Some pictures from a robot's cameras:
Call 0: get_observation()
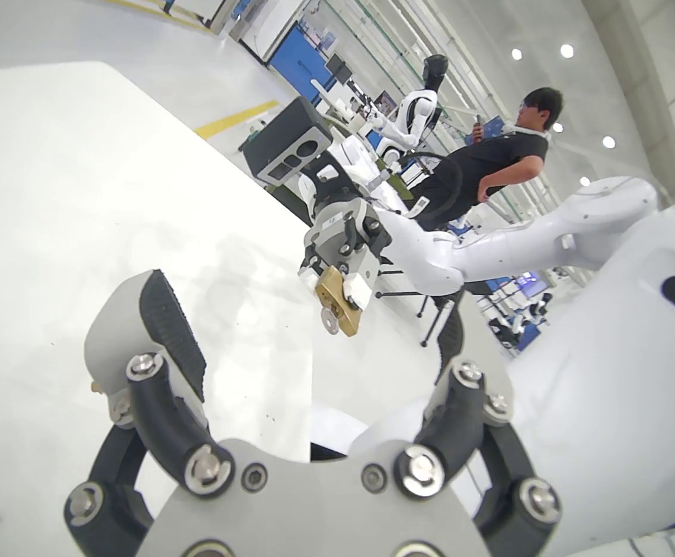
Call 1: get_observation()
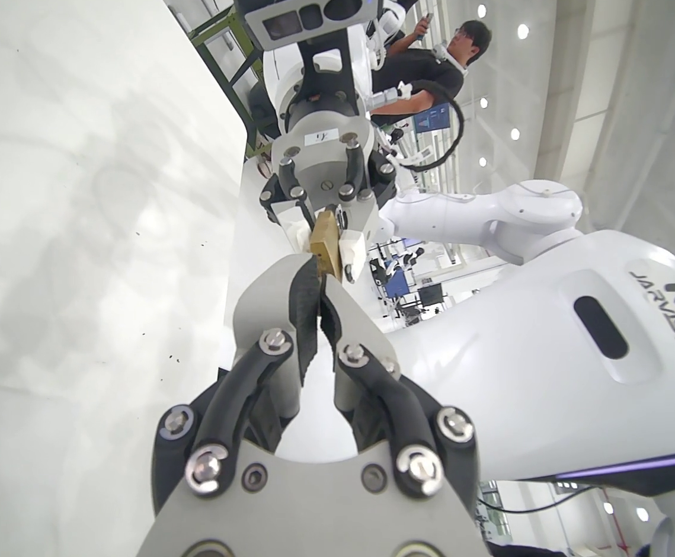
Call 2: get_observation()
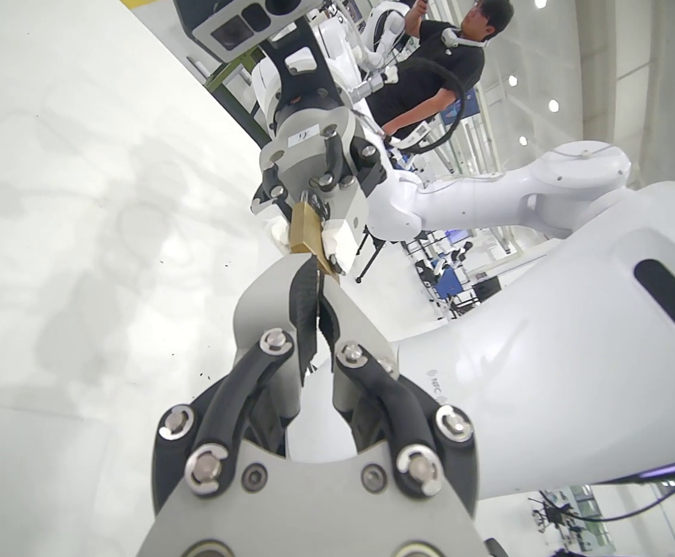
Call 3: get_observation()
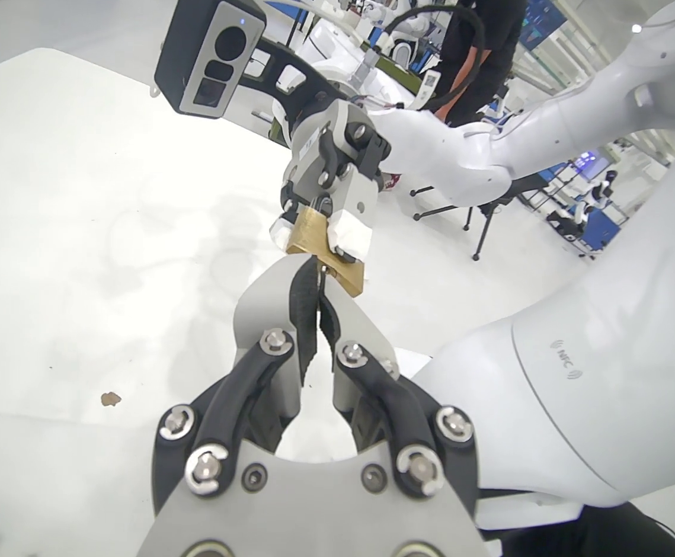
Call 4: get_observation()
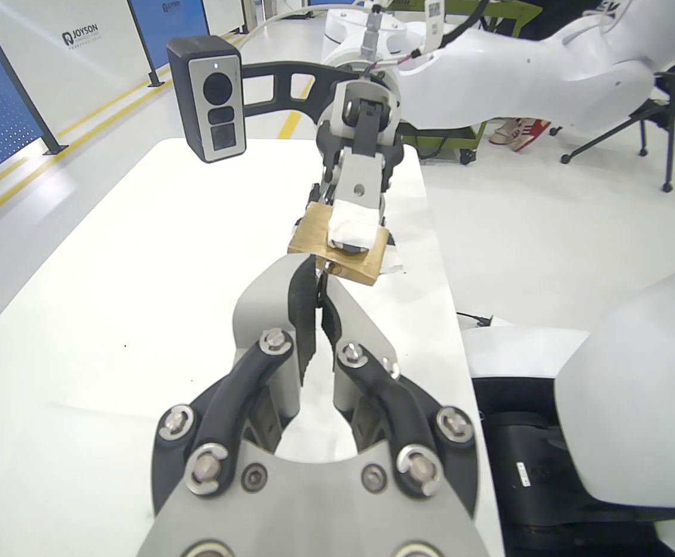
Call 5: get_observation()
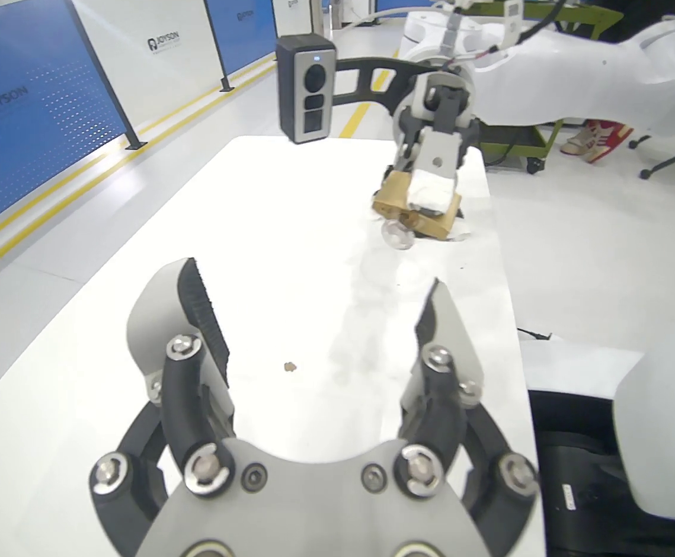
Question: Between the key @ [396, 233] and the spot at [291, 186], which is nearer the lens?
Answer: the key @ [396, 233]

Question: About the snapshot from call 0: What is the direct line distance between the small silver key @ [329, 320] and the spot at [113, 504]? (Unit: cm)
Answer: 13.8 cm

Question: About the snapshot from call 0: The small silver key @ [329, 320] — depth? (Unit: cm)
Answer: 18.6 cm

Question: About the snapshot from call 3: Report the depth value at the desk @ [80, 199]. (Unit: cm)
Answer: 30.0 cm

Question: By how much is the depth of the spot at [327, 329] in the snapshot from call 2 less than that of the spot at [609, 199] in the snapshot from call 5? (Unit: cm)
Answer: 144.1 cm

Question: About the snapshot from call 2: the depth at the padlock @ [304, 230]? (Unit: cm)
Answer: 12.9 cm

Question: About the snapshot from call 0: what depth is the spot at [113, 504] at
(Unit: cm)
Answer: 5.9 cm

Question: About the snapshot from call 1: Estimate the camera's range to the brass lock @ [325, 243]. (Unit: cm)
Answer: 13.5 cm

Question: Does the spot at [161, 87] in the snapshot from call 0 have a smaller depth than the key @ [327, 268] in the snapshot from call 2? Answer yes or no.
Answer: no

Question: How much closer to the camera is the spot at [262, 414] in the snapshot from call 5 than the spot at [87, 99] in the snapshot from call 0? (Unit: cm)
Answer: 13.7 cm

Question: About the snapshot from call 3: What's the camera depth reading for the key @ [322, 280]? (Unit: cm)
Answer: 12.5 cm

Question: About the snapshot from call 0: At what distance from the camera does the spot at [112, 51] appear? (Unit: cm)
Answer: 178.4 cm

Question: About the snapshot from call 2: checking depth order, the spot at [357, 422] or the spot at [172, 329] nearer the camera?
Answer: the spot at [357, 422]

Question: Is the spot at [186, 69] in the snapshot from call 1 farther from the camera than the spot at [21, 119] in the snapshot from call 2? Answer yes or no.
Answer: yes

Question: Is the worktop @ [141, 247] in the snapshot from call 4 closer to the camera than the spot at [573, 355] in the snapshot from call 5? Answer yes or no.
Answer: yes

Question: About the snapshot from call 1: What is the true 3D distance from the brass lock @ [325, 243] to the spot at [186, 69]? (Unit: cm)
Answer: 50.2 cm

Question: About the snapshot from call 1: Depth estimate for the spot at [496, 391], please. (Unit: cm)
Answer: 31.4 cm

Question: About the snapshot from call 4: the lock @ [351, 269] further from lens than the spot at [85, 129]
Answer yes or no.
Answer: no

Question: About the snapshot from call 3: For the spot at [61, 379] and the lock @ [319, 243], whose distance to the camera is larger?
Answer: the spot at [61, 379]

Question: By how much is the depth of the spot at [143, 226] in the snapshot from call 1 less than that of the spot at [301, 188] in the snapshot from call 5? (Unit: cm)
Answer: 26.6 cm

